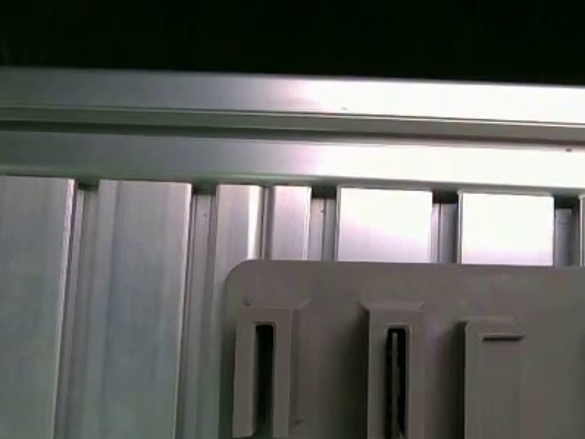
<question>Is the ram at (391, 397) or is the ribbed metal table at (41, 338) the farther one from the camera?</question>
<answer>the ribbed metal table</answer>
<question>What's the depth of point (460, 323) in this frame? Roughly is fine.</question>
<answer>around 17 centimetres</answer>
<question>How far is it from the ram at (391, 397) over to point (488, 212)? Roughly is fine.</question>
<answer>around 7 centimetres</answer>
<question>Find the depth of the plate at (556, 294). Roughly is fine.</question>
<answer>around 17 centimetres</answer>
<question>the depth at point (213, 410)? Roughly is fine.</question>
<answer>around 18 centimetres</answer>
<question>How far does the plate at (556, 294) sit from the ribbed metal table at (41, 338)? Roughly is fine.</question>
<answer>around 16 centimetres</answer>
